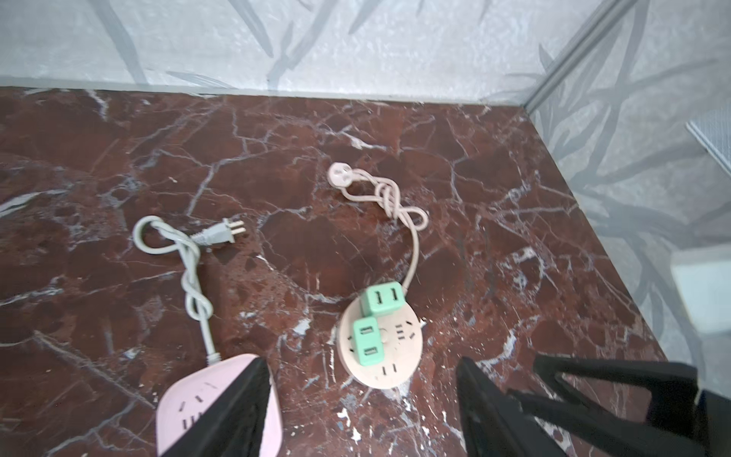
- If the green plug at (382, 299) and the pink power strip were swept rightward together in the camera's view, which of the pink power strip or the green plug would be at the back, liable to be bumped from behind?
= the pink power strip
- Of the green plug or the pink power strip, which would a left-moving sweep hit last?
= the pink power strip
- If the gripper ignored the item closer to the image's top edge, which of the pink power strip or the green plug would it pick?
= the pink power strip
